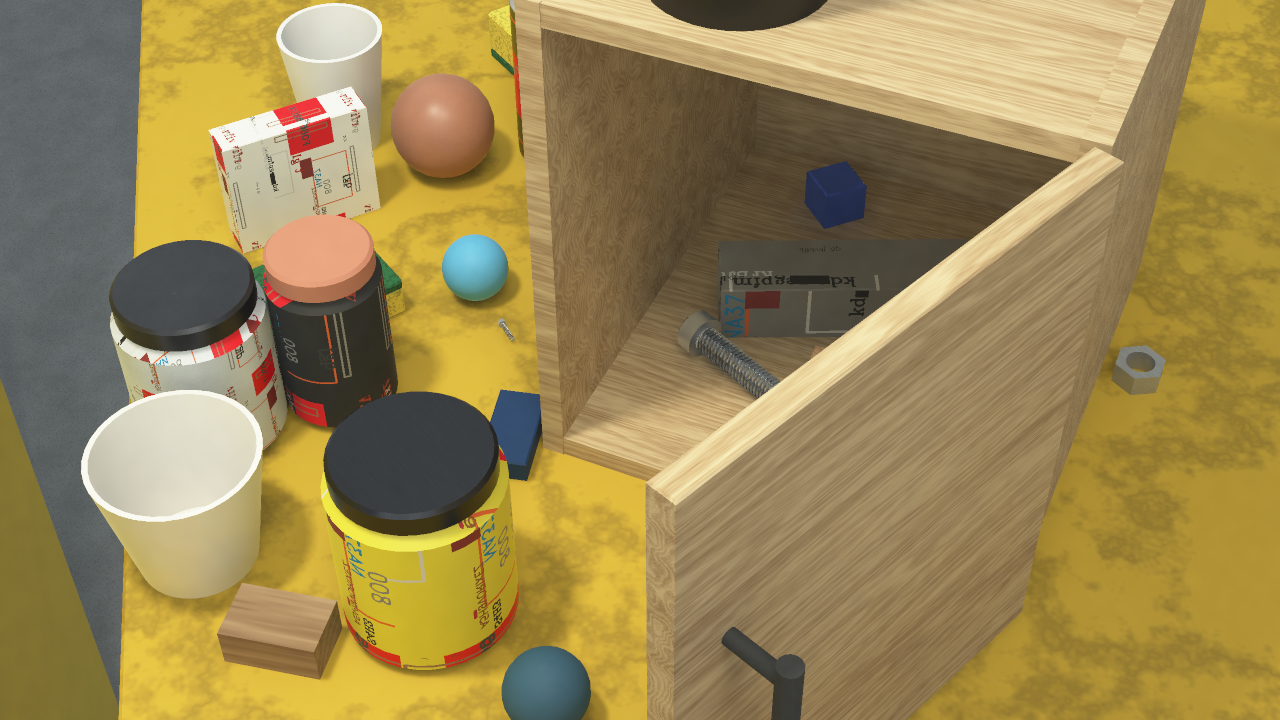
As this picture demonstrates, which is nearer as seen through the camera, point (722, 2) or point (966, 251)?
point (966, 251)

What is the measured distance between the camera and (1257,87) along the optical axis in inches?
48.88

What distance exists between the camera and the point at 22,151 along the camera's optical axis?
106.42 inches

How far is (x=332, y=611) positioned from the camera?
89.6cm

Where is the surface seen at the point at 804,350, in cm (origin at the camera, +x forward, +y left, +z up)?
(104.0, -9.5, 0.5)

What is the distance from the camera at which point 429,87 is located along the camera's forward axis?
3.728ft

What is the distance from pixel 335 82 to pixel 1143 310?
20.41 inches

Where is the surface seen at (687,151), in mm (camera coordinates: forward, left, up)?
(1050, -28, 122)

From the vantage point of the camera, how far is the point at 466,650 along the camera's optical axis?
0.887 meters

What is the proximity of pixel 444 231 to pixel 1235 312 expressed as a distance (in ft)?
1.597

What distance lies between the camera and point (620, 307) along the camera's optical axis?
3.342ft

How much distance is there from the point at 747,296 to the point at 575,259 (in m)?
0.135

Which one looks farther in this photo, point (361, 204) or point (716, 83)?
point (361, 204)

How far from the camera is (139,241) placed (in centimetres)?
113.3

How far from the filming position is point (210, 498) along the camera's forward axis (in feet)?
3.171

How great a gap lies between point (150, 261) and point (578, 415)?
24.5 cm

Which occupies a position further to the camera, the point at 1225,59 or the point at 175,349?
the point at 1225,59

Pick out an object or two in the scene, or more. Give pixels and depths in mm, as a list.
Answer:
- jar [198,329]: 921 mm
- nut [1141,362]: 1041 mm
